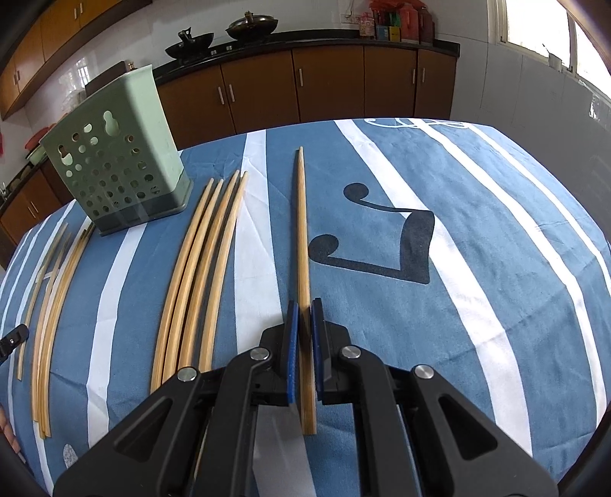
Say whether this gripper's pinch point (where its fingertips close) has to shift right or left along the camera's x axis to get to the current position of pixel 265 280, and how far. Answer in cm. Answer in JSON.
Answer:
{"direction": "left", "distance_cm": 2.7}

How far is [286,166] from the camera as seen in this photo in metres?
0.241

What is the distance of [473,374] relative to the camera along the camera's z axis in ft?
0.305

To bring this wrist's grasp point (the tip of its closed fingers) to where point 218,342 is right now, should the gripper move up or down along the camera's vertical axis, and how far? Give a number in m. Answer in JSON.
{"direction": "down", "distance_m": 0.019}

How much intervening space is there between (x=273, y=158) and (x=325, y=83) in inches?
47.20

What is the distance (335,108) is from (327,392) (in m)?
1.477

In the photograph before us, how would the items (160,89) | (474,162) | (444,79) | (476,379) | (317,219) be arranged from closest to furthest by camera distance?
(476,379) → (317,219) → (474,162) → (160,89) → (444,79)

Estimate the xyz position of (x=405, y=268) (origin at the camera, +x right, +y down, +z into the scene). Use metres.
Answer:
(0.066, 0.014, 0.145)

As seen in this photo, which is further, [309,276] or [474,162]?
[474,162]

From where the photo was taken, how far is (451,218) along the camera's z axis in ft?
0.563

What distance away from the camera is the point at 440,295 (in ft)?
0.423

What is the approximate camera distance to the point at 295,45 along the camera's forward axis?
0.898 metres

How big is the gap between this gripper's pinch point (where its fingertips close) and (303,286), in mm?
17

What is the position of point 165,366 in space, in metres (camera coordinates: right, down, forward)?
(-0.083, 0.070, 0.109)

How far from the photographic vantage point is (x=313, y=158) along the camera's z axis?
24.9cm

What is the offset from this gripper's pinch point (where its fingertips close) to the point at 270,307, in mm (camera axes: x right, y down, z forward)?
(-22, -2, 7)

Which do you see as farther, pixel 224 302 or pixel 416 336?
pixel 224 302

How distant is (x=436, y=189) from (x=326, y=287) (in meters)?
0.152

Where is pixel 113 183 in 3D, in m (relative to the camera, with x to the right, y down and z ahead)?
(-0.186, -0.062, 0.165)

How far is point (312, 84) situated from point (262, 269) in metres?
1.329

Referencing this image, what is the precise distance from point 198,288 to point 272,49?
4.272 ft

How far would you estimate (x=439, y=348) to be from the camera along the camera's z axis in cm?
10.8

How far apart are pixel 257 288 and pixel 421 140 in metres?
0.287

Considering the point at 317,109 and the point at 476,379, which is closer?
the point at 476,379

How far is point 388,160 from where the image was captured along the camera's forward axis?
0.782 feet

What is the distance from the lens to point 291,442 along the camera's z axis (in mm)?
86

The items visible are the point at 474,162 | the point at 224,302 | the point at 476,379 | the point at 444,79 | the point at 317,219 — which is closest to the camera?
the point at 476,379
